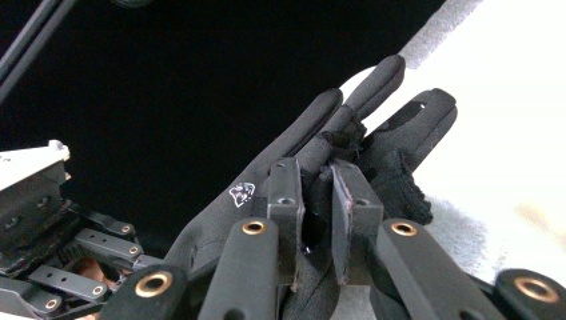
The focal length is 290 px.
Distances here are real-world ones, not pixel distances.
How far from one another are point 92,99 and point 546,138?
2.885 ft

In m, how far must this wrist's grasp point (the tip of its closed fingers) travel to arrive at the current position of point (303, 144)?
0.036

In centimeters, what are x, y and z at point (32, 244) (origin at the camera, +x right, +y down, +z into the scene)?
(-16.3, 5.5, 18.8)

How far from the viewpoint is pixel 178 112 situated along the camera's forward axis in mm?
848

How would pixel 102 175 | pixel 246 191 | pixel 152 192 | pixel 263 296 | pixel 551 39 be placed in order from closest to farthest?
pixel 263 296 → pixel 246 191 → pixel 551 39 → pixel 102 175 → pixel 152 192

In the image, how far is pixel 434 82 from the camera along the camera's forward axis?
0.306 meters

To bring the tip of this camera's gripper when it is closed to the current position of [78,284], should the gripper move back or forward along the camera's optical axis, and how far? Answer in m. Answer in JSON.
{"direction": "forward", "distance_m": 0.060}

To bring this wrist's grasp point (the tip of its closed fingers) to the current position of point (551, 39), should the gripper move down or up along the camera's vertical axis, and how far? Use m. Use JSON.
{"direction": "up", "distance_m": 0.110}

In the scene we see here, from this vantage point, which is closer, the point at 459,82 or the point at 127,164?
the point at 459,82

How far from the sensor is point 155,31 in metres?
0.724

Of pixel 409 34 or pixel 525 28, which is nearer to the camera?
pixel 525 28

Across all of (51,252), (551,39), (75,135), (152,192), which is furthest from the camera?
(152,192)

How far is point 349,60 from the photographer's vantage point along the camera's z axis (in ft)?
3.119

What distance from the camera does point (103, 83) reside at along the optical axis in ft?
2.417

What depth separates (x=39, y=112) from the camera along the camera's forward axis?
0.711 metres

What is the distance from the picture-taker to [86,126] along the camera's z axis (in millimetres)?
772

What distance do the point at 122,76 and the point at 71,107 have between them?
0.148 m

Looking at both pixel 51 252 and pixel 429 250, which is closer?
pixel 429 250

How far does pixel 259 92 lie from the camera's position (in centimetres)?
89.8

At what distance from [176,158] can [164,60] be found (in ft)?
0.975

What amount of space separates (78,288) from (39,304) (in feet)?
0.059

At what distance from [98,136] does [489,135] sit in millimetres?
882

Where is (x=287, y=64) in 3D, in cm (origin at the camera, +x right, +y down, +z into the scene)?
(1.5, -29.1, 88.3)

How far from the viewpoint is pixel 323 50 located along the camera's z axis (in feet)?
2.956

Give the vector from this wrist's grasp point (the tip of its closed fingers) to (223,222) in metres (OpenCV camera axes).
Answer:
(-0.037, 0.023, 0.028)

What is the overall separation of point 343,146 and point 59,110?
858 mm

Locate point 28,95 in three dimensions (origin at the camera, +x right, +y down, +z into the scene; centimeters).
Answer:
(-60.2, -15.4, 68.3)
